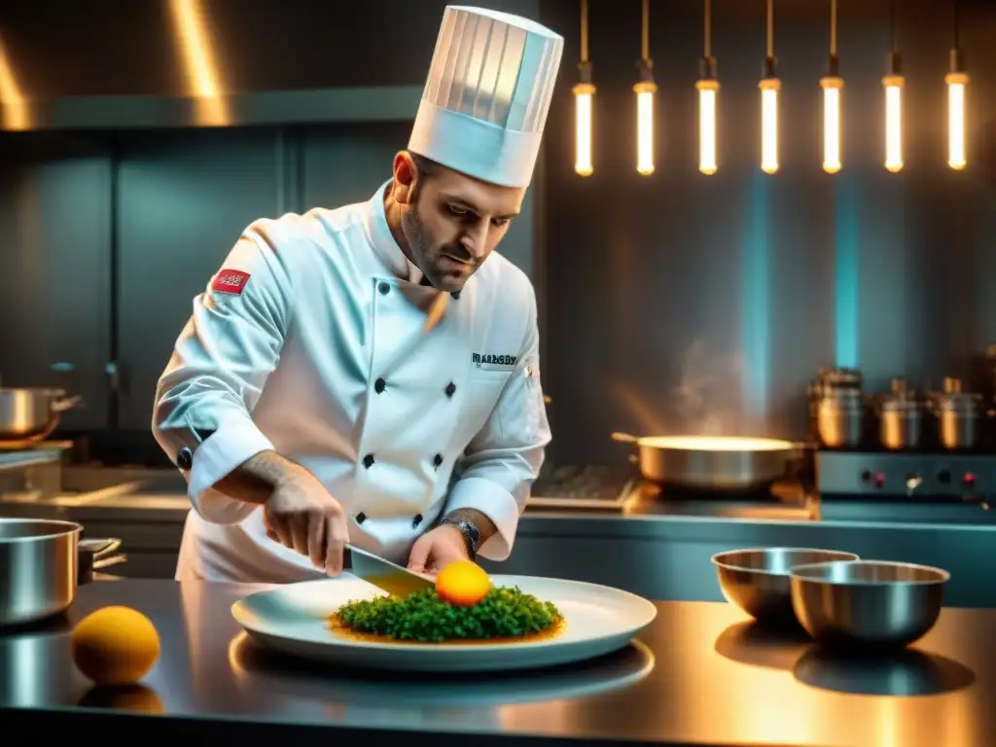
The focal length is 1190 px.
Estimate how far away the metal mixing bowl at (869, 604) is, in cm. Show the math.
Endpoints: (791, 599), (942, 607)
True span ≈ 16.2 cm
Apparent span = √((942 − 791)² + (607 − 599)²) = 151 px
Depth = focal length × true span / apparent span = 1190 × 16.2 / 151 = 127.7 cm
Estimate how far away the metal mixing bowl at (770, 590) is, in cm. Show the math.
Endpoints: (710, 558), (858, 558)
True span ≈ 17.9 cm
Apparent span = 858 − 710 = 148 px
Depth = focal length × true span / apparent span = 1190 × 17.9 / 148 = 143.9 cm
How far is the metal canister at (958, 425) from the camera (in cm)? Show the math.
Endpoints: (958, 392), (958, 451)
True span ≈ 15.7 cm
Apparent span = 451 − 392 = 59 px
Depth = focal length × true span / apparent span = 1190 × 15.7 / 59 = 316.7 cm
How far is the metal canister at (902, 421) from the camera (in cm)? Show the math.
Endpoints: (899, 399), (899, 450)
True span ≈ 14.0 cm
Apparent span = 450 − 399 = 51 px
Depth = focal length × true span / apparent span = 1190 × 14.0 / 51 = 326.7 cm
